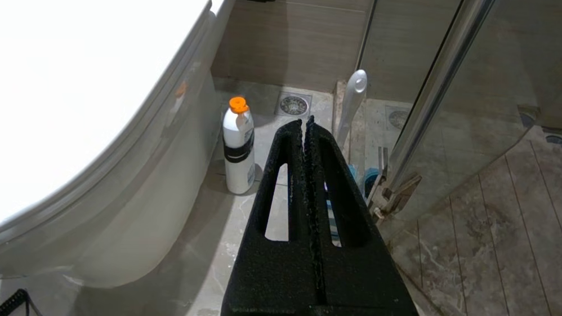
Who is nearer to the camera, the point at column 91, row 160 or the white cleaner bottle seen at column 237, row 146?
Answer:
the point at column 91, row 160
What depth does the camera see the point at column 552, row 252 at?
Answer:
26.7 inches
How much distance lies between the point at column 150, row 112 and the white cleaner bottle seen at column 237, row 146, point to point?
Answer:
11.2 inches
Need depth of the point at column 459, row 226 from the camera.
Answer:
28.0 inches
